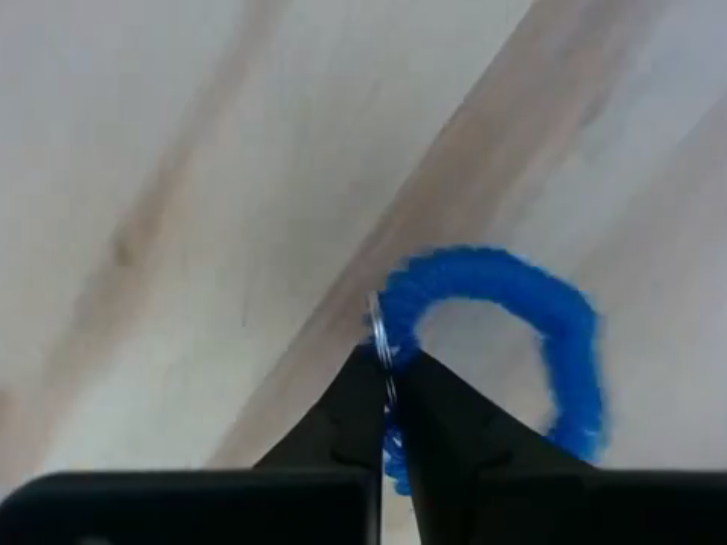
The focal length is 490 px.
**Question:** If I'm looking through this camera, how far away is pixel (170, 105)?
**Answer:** Pixel (170, 105) appears at a camera distance of 101 mm.

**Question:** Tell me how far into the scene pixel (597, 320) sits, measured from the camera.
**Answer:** Pixel (597, 320) has a depth from the camera of 118 mm.

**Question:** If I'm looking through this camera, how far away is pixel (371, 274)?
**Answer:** The distance from the camera to pixel (371, 274) comes out to 116 mm.

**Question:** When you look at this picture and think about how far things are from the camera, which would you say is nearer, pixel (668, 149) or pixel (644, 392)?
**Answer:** Looking at pixel (668, 149) and pixel (644, 392), what sits nearer the lens is pixel (668, 149).

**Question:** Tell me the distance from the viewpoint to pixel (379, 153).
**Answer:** Measured from the camera, pixel (379, 153) is 106 mm away.

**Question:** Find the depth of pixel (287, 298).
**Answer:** Pixel (287, 298) has a depth from the camera of 118 mm.

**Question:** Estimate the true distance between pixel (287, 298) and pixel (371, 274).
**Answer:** Measured point to point, pixel (287, 298) and pixel (371, 274) are 21 mm apart.

